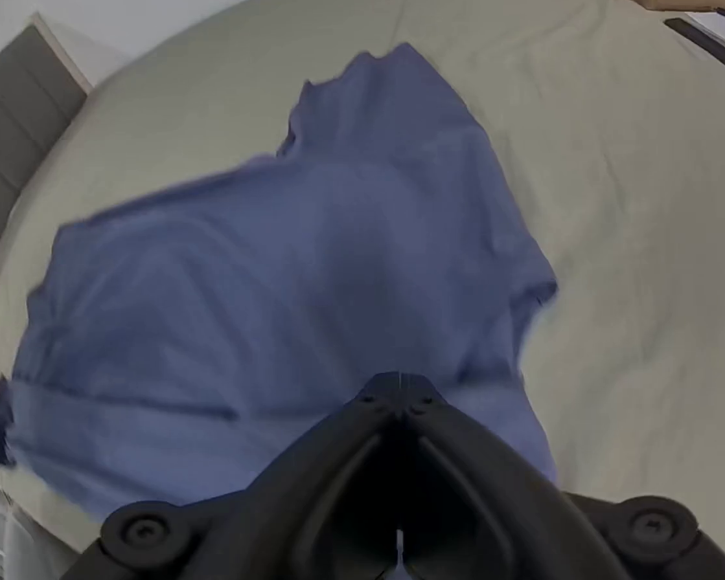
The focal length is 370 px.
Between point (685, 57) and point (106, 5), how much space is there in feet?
4.662

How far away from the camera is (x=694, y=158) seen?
213mm

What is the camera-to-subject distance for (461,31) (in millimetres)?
377

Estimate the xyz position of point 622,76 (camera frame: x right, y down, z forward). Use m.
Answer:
(0.270, -0.211, 0.271)

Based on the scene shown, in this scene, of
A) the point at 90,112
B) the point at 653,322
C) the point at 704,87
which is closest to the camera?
the point at 653,322

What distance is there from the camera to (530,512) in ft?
0.174

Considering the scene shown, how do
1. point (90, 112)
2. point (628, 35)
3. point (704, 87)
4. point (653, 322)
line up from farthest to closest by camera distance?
point (90, 112) → point (628, 35) → point (704, 87) → point (653, 322)

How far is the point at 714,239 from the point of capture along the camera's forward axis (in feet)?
0.612

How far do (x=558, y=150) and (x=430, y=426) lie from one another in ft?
0.902

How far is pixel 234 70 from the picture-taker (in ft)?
1.698

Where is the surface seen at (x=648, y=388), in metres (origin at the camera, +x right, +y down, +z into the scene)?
(0.168, 0.068, 0.176)

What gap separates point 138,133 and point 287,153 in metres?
0.399

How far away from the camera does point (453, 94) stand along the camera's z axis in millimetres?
318

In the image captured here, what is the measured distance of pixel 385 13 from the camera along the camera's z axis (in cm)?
45.9

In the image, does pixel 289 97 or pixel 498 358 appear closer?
pixel 498 358

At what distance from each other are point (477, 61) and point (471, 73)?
2.7 cm

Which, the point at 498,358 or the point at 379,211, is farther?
the point at 379,211

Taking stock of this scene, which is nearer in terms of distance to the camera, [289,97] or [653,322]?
[653,322]

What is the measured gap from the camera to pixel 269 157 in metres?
0.361

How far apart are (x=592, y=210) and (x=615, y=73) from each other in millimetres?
193

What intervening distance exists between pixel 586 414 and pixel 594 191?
0.541 feet

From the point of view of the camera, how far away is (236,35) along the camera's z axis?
2.028 feet

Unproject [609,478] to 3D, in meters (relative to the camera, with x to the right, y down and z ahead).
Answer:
(0.136, 0.116, 0.165)
